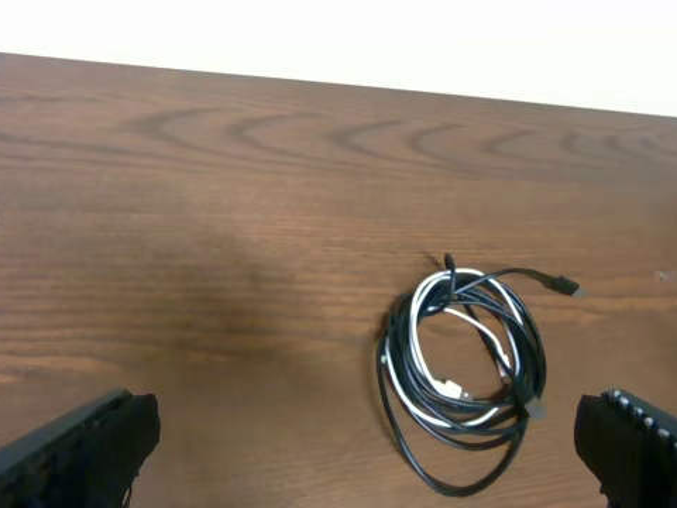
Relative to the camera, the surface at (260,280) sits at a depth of 39 cm.
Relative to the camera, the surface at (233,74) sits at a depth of 54 cm.
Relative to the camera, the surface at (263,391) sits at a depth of 34 cm.
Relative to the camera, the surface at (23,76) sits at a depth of 46 cm.
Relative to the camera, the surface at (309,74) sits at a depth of 56 cm.
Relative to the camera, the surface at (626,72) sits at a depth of 64 cm.
